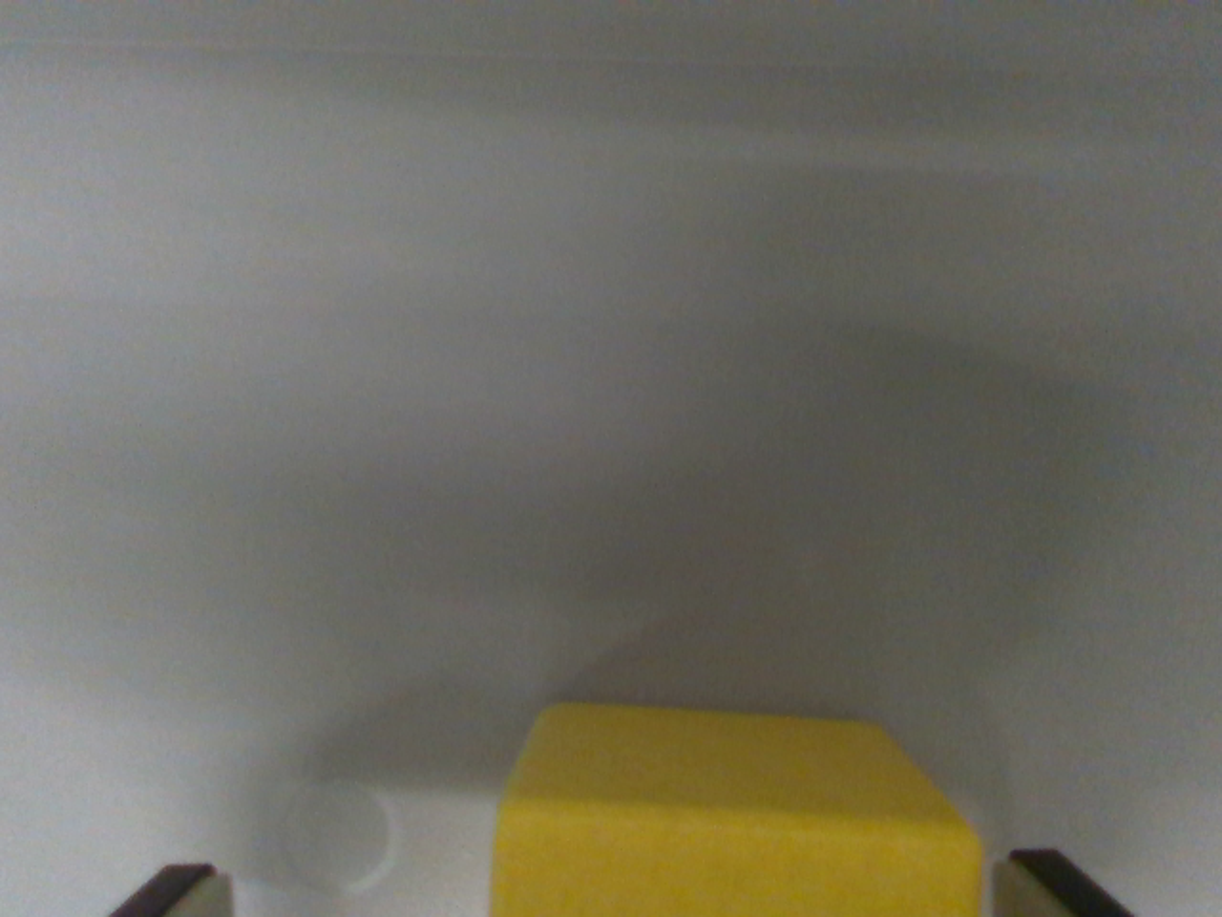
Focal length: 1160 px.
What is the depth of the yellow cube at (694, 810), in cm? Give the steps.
Real size ≈ 4.4 cm
Edges: (501, 810), (957, 810)
Size in pixels = 957 − 501 = 456 px
Depth = focal length × real size / size in pixels = 1160 × 4.4 / 456 = 11.2 cm
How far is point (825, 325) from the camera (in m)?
0.147
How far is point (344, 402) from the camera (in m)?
0.148
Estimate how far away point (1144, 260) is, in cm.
14.7
